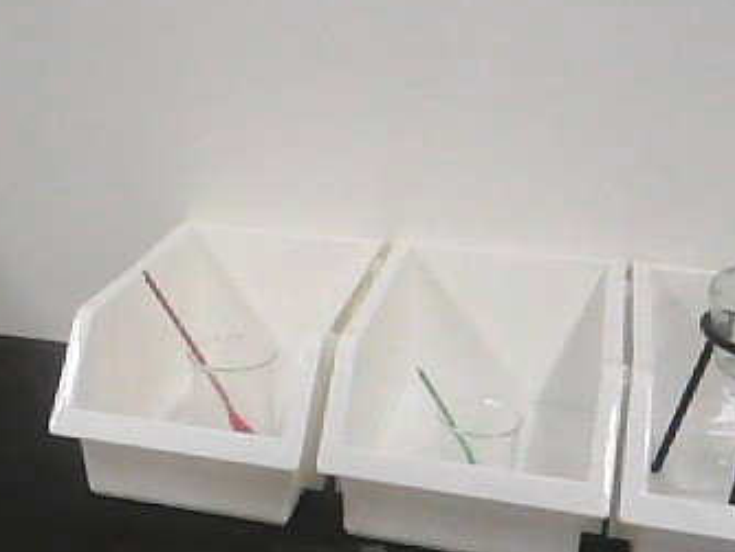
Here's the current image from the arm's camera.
Out of the spot at 604,328 and the spot at 243,119, closest to the camera is the spot at 604,328.
The spot at 126,346 lies at roughly 67 cm from the camera.
The scene depth at the spot at 716,482 is 64 cm.
The camera sees the spot at 588,366 at a depth of 68 cm.
As far as I can tell, the spot at 185,119 is 77 cm from the camera.
The distance from the spot at 126,346 to the spot at 185,119 is 19 cm.
The spot at 1,20 has a depth from the camera of 77 cm.
